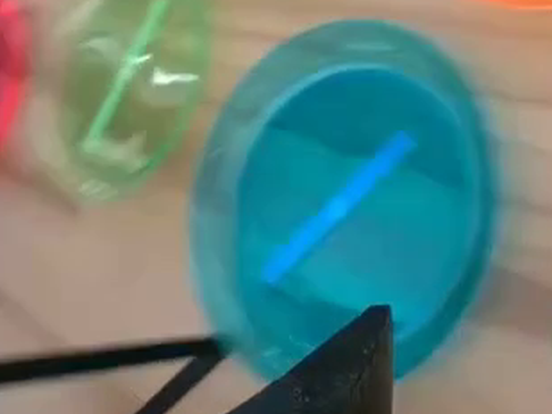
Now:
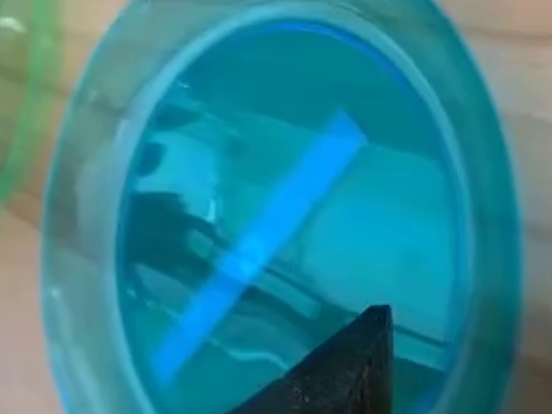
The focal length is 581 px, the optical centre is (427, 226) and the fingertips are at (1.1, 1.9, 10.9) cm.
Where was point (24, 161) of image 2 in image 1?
[176, 146]
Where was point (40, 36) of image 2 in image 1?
[194, 63]
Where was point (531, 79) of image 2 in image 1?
[529, 123]
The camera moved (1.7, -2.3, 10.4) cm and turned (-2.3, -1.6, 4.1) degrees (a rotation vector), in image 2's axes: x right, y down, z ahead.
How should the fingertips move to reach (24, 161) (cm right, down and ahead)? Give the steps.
Same point in image 1: (176, 146)
Lens distortion: small
Corrected for the turn = (176, 146) rotated by (2.3, 1.6, -4.1) degrees = (188, 141)
Shift in x = 188 - 24 = 164 px
Pixels from centre = 188 - 427 = -239 px
Depth = (focal length · move right - pixels from centre · move ahead) / shift = (581 · 1.7 - (-239) · 10.4) / 164 = (987.7 - (-2485.6)) / 164 = 3473.3 / 164 = 21.2 cm
Right of the camera ≈ -14.9 cm
Down from the camera ≈ -2.4 cm
From the fingertips = (right, down, depth) - fingertips = (-14.9, -2.4, 21.2) - (1.1, 1.9, 10.9) = (-16.0, -4.3, 10.3) cm
If I closed now, would that point be between the fingertips? no
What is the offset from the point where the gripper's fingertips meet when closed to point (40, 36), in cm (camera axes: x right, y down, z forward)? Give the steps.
Same point in image 1: (194, 63)
Lens distortion: small
Corrected for the turn = (194, 63) rotated by (2.3, 1.6, -4.1) degrees = (198, 56)
Shift in x = 198 - 40 = 158 px
Pixels from centre = 198 - 427 = -229 px
Depth = (focal length · move right - pixels from centre · move ahead) / shift = (581 · 1.7 - (-229) · 10.4) / 158 = (987.7 - (-2381.6)) / 158 = 3369.3 / 158 = 21.3 cm
Right of the camera ≈ -14.4 cm
Down from the camera ≈ -7.1 cm
From the fingertips = (right, down, depth) - fingertips = (-14.4, -7.1, 21.3) - (1.1, 1.9, 10.9) = (-15.5, -9.0, 10.4) cm
If I closed now, would that point be between the fingertips? no
